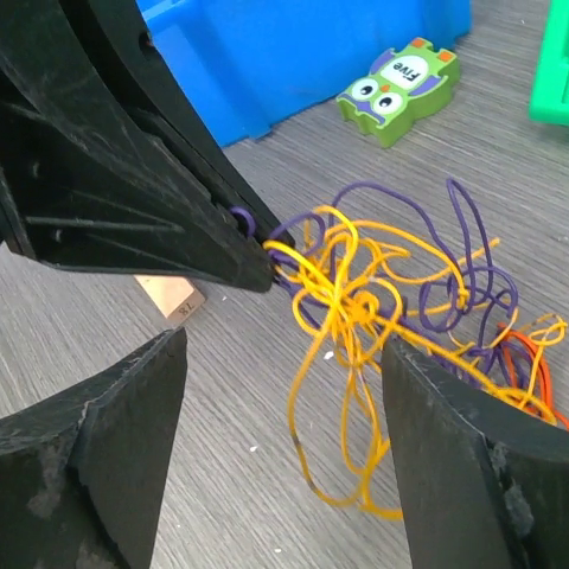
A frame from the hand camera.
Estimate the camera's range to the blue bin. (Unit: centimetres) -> 32.3 cm
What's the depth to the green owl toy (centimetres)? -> 31.8 cm
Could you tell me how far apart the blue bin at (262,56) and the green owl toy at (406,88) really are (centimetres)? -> 9.2 cm
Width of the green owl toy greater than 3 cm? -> Yep
